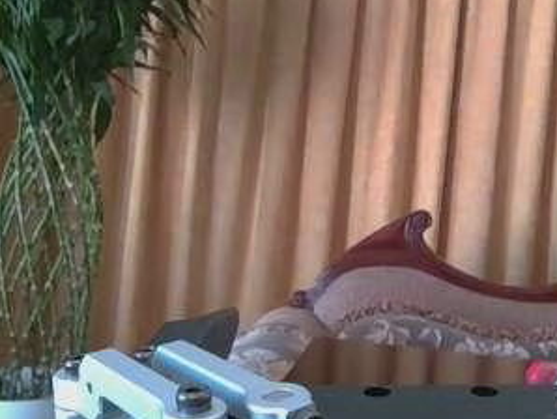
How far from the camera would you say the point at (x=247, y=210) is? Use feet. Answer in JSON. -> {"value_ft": 8.8}
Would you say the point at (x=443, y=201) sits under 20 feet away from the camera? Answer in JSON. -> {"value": true}
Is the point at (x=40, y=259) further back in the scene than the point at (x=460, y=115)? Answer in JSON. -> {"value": false}
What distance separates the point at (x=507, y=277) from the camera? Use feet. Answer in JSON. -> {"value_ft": 8.2}
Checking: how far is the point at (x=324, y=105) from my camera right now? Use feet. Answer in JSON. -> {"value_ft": 8.5}
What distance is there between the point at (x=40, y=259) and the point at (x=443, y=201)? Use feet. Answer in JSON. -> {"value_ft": 4.2}
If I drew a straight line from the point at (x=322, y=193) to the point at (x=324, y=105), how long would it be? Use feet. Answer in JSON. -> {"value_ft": 1.0}
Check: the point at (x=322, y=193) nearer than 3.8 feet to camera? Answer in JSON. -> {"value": false}
